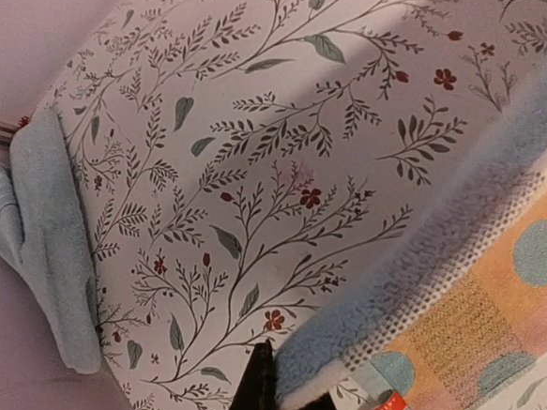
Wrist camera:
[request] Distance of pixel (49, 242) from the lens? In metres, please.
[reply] 0.263 m.
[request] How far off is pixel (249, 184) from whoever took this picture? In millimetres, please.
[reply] 232 mm.
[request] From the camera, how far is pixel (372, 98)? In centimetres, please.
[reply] 20.5 cm.
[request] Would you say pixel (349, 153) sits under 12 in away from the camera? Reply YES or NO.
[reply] YES.
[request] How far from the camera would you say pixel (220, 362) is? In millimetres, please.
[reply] 231 mm.
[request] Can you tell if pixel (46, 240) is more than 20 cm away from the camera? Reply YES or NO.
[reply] YES.
